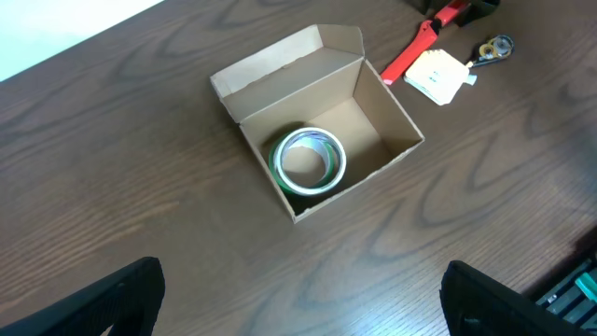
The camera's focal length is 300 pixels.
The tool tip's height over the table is 35 cm.
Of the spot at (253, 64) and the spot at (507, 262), the spot at (253, 64) is higher.
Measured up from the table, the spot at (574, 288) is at 2 cm.
